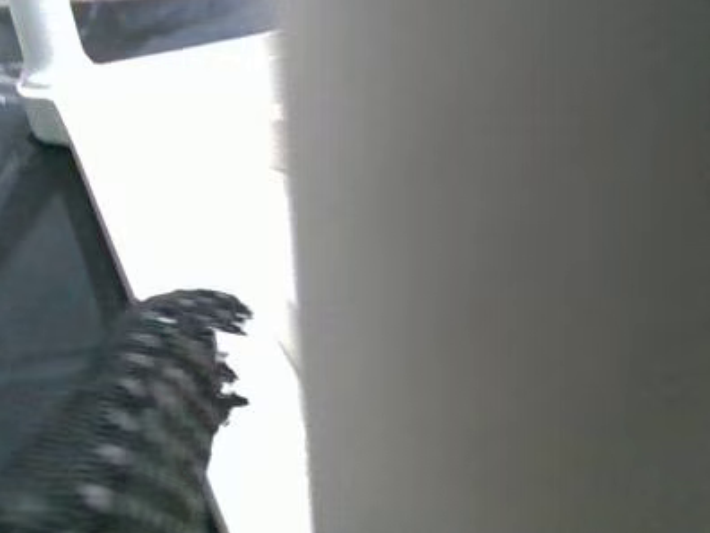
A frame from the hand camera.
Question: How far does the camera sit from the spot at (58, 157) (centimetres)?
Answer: Approximately 44 cm

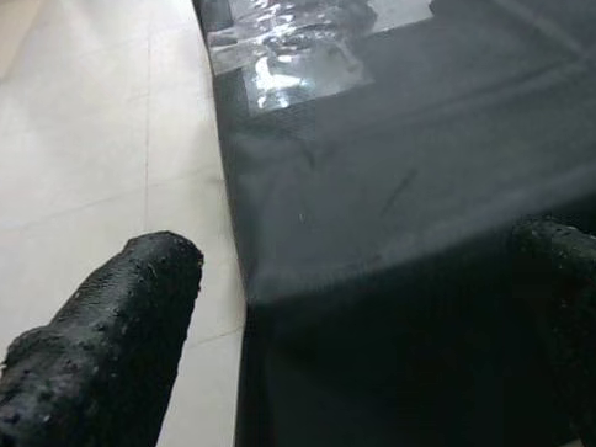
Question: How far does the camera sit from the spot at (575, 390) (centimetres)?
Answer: Approximately 7 cm

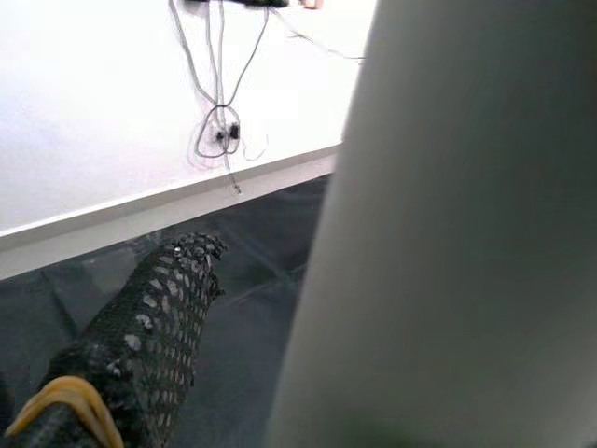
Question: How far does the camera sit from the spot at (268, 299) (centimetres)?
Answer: Approximately 39 cm

